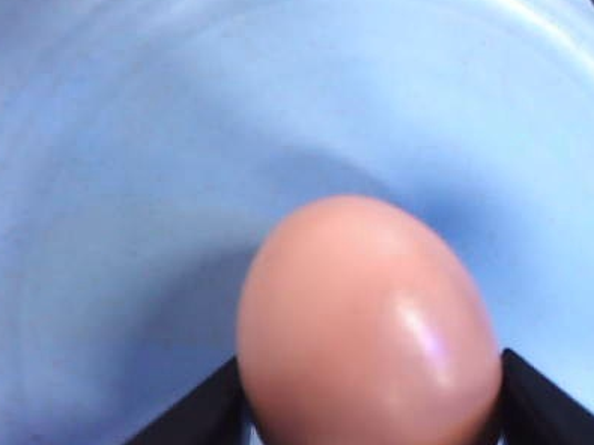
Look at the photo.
Query: What is the distance between the camera and the surface at (283,394), in inches? Format: JSON
Result: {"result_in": 4.1}
Query: For this image, determine the depth of the surface at (32,326). Use inches. Format: JSON
Result: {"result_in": 5.4}
Query: The surface at (402,17) — depth, in inches? Format: JSON
Result: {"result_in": 5.7}
Query: Distance of the surface at (41,372) from the lens, in inches? Format: JSON
Result: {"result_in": 5.4}
Query: what depth is the surface at (92,154) at
Use inches. Format: JSON
Result: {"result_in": 5.5}
Query: dist the surface at (283,394) to the surface at (500,187), in inches? Format: JSON
Result: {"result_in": 2.8}
Query: distance from the surface at (343,116) to the surface at (41,372), in inches? Format: JSON
Result: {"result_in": 3.0}
Query: Distance of the surface at (500,187) from the lens, in inches? Format: JSON
Result: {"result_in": 5.8}
